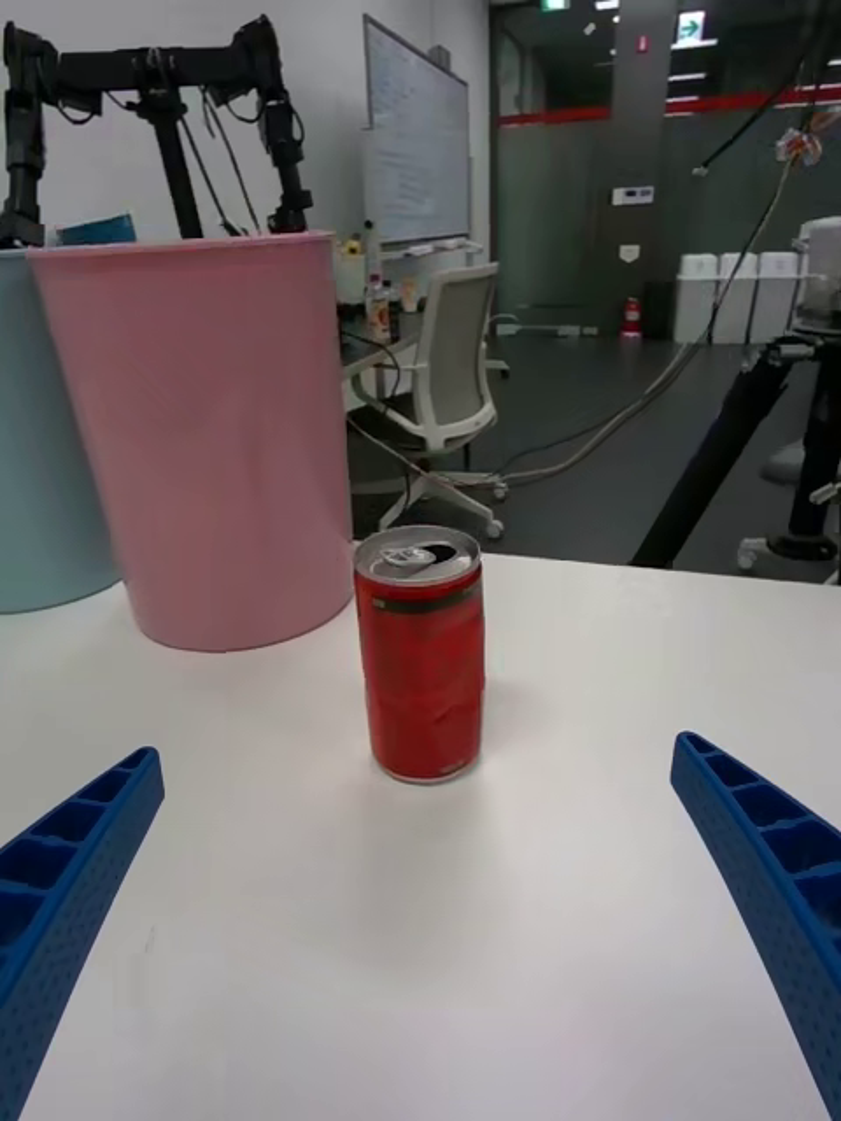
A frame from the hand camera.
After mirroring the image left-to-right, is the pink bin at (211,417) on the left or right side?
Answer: right
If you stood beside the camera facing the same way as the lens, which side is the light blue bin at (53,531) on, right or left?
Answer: left
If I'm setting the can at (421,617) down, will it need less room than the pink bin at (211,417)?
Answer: yes
